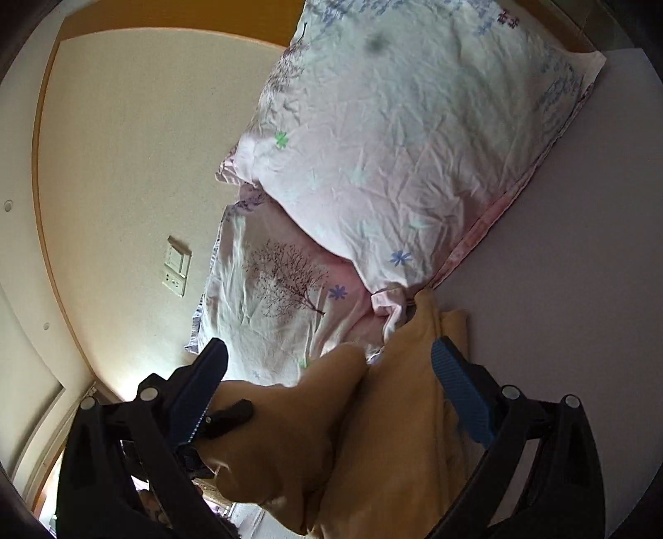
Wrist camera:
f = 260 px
[request] Find the depth of point x=382, y=294. (Unit: cm) No need to be exact. Just the number.
[reply] 34
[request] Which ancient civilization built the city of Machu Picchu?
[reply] The Inca built Machu Picchu in the 15th century.
[request] I need to know which of point x=492, y=271 and the bare tree at x=285, y=273 is farther from the camera.
[reply] bare tree at x=285, y=273
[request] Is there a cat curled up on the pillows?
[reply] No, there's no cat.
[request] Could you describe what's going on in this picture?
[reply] A black gripper with blue-lined jaws is reaching toward a tan piece of fabric on a bed. Two pale pillows printed with flowers and trees lie beside it on a greyish sheet. A cream wall panel with a switch and an outlet is visible on the left.
[request] If I drew a straight line from the bare tree at x=285, y=273 to point x=498, y=263, how long would it be? (Unit: cm) No need to be exact. Just the number.
[reply] 29
